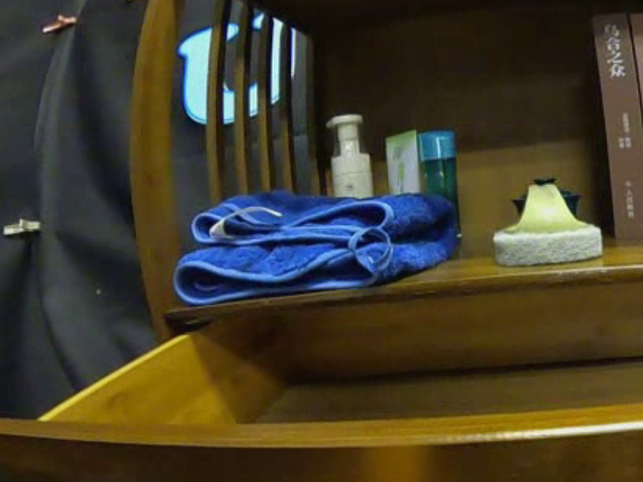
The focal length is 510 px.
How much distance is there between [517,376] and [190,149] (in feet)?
3.226

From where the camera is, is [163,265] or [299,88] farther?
[299,88]

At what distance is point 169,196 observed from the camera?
0.404 meters

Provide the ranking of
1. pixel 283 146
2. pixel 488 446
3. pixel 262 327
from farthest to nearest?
pixel 283 146 > pixel 262 327 > pixel 488 446

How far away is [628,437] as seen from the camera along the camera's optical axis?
0.093m

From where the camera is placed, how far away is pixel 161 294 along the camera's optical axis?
384 millimetres

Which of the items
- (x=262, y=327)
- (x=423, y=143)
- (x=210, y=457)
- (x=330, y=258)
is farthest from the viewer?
(x=423, y=143)

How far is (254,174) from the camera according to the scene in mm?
569

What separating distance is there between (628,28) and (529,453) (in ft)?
1.610

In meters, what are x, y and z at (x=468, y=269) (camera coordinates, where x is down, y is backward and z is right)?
(0.022, -0.334, 0.099)

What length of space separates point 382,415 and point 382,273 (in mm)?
152

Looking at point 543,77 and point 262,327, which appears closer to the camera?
point 262,327

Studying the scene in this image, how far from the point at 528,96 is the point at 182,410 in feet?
1.831

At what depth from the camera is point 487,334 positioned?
42.8 centimetres

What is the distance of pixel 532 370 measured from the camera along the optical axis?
402 mm

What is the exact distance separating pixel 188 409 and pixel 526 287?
0.258 metres

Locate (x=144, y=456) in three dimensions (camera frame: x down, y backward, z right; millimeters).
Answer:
(74, -155, -68)

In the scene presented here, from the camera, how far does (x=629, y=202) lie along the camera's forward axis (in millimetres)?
413

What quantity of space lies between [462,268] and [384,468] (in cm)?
25.0

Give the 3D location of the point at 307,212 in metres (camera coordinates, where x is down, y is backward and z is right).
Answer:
(-0.025, -0.395, -0.012)

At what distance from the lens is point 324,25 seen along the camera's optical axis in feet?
2.237

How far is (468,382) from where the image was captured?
0.410 meters
